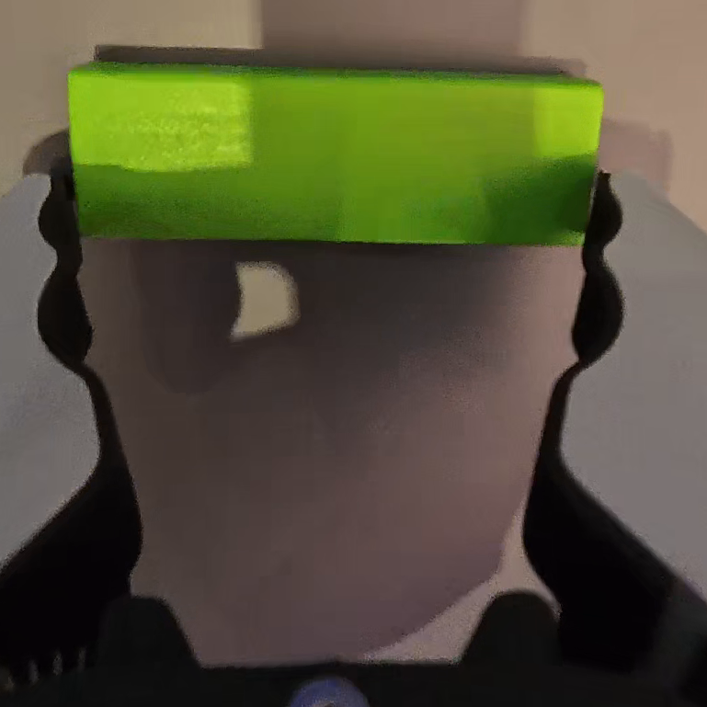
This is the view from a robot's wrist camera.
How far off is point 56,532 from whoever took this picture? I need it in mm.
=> 71 mm or so.
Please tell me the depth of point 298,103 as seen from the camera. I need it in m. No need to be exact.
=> It's roughly 0.12 m from the lens.
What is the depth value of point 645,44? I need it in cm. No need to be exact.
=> The depth is 13 cm.
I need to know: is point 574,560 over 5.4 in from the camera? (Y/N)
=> N
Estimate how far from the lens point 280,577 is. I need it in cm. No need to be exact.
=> It's about 18 cm away.
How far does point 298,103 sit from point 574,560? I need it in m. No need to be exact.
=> ~0.08 m
